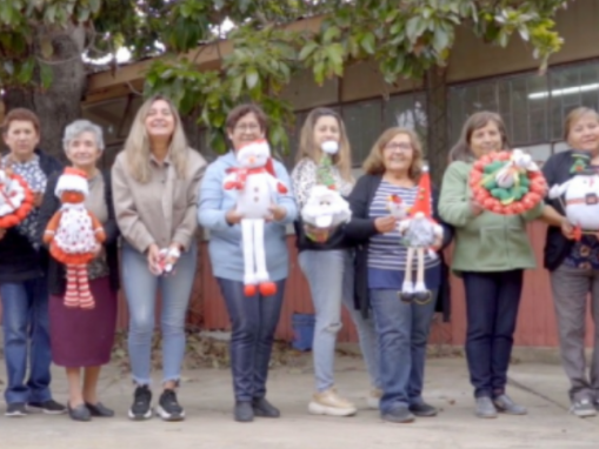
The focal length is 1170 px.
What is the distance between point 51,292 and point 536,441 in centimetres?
275

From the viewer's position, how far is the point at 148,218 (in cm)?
649

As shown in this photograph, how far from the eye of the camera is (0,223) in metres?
6.44

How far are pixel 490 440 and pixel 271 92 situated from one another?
3903 mm

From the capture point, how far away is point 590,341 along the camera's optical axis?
1026 cm

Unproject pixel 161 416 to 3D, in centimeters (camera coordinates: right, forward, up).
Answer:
(-78, 664, -110)

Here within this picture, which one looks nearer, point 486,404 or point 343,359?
point 486,404

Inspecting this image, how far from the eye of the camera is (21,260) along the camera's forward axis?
6.74 m

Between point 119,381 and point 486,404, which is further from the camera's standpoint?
point 119,381

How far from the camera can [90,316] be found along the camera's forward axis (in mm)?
6594

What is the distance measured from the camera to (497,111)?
11.4 m

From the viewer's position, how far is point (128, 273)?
6.61 metres

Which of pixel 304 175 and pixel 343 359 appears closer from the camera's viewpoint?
pixel 304 175

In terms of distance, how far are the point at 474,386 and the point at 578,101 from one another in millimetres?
4615

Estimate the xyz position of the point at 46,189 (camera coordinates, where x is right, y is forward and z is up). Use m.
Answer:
(-1.43, 6.55, 0.20)

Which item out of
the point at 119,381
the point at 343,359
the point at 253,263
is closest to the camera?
the point at 253,263

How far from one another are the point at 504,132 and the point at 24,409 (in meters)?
3.29

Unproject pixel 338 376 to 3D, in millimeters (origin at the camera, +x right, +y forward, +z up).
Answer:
(323, 9896, -1279)

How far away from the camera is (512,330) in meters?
6.85

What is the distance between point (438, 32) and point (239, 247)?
8.01 feet

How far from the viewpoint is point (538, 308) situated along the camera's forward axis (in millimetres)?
10843

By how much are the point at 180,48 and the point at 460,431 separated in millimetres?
4099

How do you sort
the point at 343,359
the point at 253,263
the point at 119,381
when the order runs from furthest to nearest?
the point at 343,359
the point at 119,381
the point at 253,263
